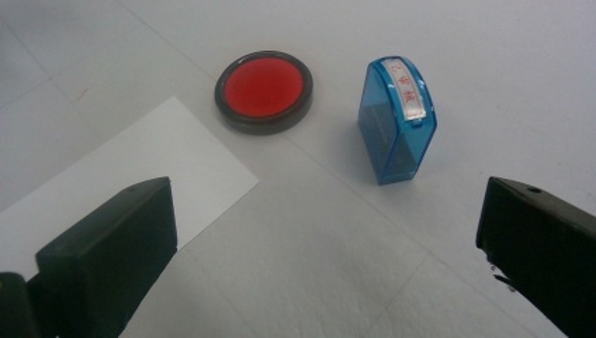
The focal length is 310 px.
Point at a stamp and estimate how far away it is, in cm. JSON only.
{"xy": [398, 120], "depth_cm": 13.8}
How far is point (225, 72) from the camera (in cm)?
22.2
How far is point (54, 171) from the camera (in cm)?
20.9
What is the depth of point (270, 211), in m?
0.181
